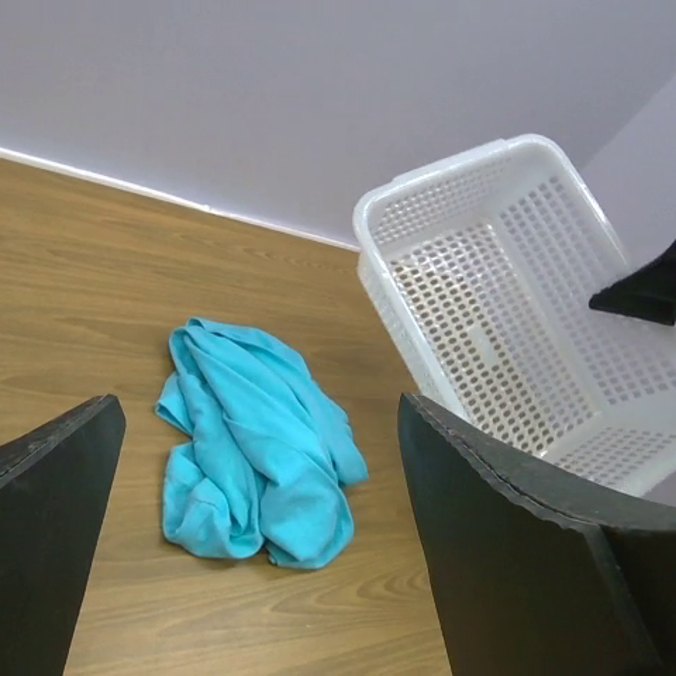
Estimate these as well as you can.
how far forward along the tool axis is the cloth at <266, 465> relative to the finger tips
13.0 cm
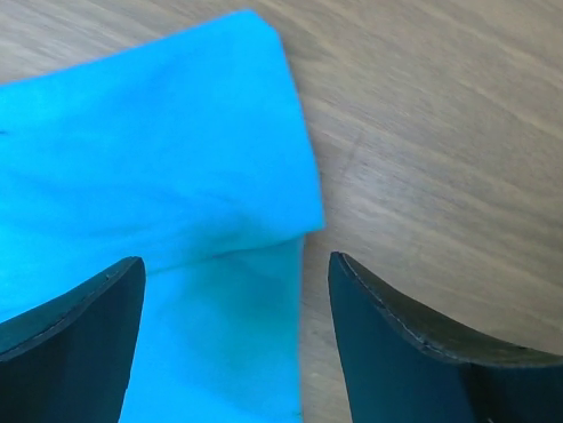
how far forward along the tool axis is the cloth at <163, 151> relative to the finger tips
5.3 cm
